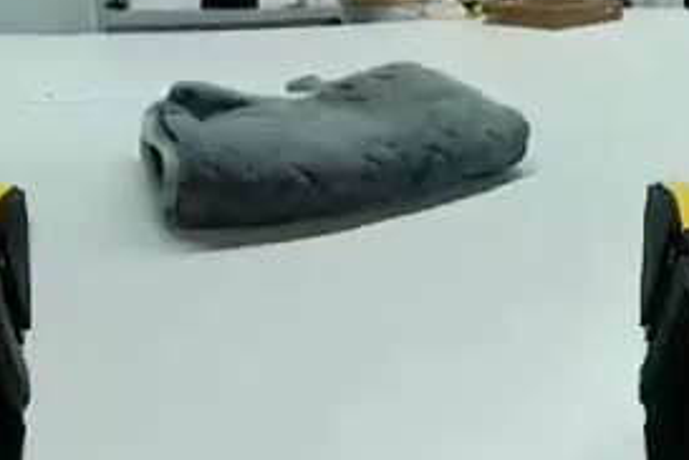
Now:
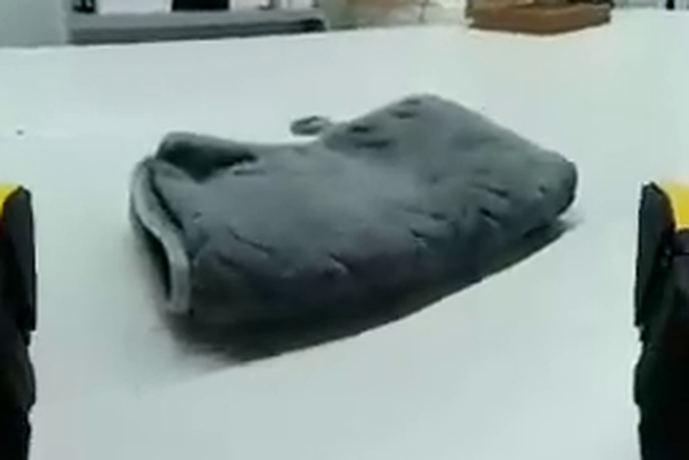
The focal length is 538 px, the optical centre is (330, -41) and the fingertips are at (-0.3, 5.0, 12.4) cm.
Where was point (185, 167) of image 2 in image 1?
[189, 108]
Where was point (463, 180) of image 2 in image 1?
[419, 122]
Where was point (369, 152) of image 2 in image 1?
[350, 104]
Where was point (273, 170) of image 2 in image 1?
[264, 113]
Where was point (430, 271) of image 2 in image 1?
[382, 189]
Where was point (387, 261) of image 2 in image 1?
[344, 177]
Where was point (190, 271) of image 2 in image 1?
[178, 168]
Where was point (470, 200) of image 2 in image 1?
[421, 137]
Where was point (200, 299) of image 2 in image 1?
[185, 190]
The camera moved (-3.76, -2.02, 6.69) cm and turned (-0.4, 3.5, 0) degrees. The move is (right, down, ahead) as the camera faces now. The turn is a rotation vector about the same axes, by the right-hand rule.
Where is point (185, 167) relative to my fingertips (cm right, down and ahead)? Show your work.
Same point in image 1: (189, 108)
Lens distortion: too large to triangulate
Estimated depth ≈ 31.1 cm
Right of the camera ≈ -9.1 cm
Down from the camera ≈ 13.0 cm
From the fingertips = (right, down, depth) - fingertips = (-9.1, 13.0, 31.1) - (-0.3, 5.0, 12.4) = (-8.8, 8.0, 18.7) cm
Is that point where the fingertips would close? no
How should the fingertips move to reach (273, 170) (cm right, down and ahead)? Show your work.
Same point in image 1: (264, 113)
Lens distortion: too large to triangulate
Estimated depth ≈ 32.1 cm
Right of the camera ≈ -3.6 cm
Down from the camera ≈ 13.3 cm
From the fingertips = (right, down, depth) - fingertips = (-3.6, 13.3, 32.1) - (-0.3, 5.0, 12.4) = (-3.3, 8.3, 19.7) cm
Is that point where the fingertips would close? no
